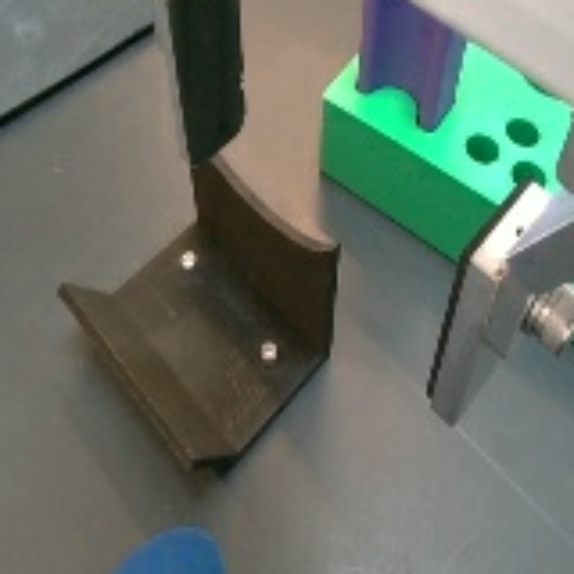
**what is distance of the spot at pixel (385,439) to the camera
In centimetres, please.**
31.6 centimetres

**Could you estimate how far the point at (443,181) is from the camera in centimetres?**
35.5 centimetres

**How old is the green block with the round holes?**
The photo doesn't show how old the green block is.

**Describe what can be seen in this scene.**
A dark, angled bracket with two shiny screw heads sits on a grey surface between two gripper fingers. Behind it is a green block with round holes, with a purple notched piece at its top. Part of a rounded blue object shows at the bottom edge.

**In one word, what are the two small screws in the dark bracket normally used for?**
Fastening

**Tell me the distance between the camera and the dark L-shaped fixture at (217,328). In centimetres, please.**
34.6 centimetres

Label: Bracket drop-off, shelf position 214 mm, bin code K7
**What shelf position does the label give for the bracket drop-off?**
214 mm

